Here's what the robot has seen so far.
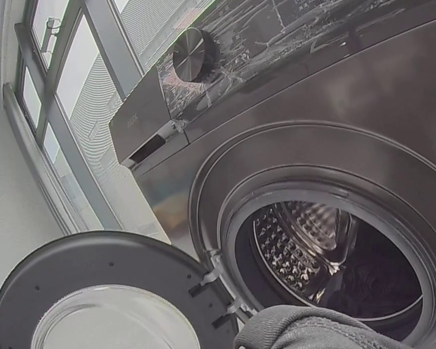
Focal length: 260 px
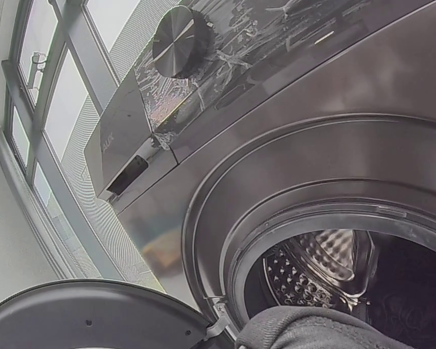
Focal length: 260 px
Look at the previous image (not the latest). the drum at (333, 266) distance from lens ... 0.62 m
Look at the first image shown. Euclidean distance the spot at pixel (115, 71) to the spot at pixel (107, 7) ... 0.43 m
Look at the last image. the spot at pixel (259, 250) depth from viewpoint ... 0.25 m
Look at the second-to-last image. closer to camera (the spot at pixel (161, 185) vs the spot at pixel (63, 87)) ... The spot at pixel (161, 185)
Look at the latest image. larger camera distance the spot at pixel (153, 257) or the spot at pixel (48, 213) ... The spot at pixel (48, 213)
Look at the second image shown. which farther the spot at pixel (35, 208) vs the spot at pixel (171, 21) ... The spot at pixel (35, 208)
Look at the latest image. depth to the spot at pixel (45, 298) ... 0.28 m
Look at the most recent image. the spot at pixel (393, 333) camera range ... 0.33 m
